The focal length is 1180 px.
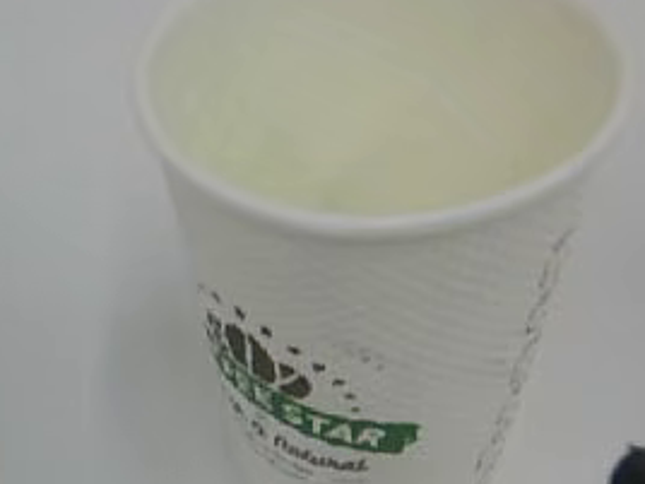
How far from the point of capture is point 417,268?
7.09 inches

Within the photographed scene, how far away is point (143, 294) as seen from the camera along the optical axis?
32.1 cm

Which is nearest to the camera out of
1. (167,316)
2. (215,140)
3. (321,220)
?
(321,220)

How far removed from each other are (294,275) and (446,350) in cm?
3.2

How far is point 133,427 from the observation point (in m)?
0.286

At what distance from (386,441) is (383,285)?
0.155ft

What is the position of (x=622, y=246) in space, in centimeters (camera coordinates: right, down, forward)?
(8.4, 0.1, 33.5)

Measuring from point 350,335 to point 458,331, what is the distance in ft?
0.060

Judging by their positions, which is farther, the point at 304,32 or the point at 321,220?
the point at 304,32

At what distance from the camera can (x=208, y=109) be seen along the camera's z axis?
0.745 feet

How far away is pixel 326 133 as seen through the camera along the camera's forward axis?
0.257 m

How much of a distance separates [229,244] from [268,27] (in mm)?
66

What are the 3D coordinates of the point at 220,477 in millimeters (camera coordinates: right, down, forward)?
(-24, 55, 276)

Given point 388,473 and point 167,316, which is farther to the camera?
point 167,316

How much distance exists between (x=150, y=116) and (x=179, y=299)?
0.132m

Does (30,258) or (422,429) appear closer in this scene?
(422,429)

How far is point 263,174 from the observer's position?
250mm

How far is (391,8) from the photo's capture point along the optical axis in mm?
243

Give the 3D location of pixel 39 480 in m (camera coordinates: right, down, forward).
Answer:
(-0.066, 0.055, 0.274)

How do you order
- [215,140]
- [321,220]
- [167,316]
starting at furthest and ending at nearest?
[167,316]
[215,140]
[321,220]

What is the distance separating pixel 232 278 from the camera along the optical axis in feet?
0.643

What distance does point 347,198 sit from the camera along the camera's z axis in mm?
266

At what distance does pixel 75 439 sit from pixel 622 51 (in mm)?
158
